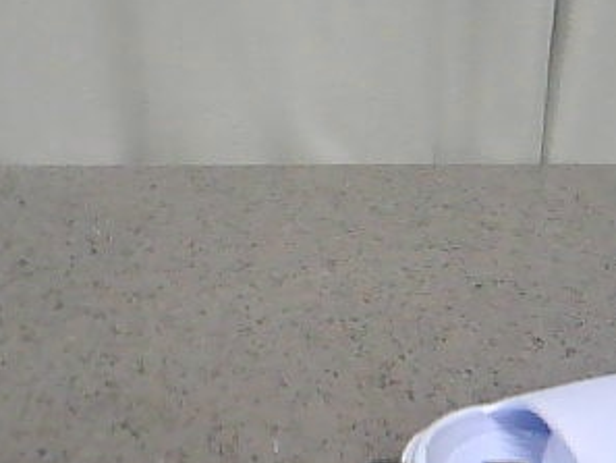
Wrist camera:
* **depth separation the surface at x=459, y=418 to the surface at x=378, y=156:** 30.1 centimeters
* **camera proximity the surface at x=193, y=416 vs the surface at x=386, y=1:** The surface at x=193, y=416
* **the surface at x=523, y=86 observed depth:** 62.5 centimeters
* **depth separation the surface at x=494, y=378 to the surface at x=546, y=210:** 15.6 centimeters
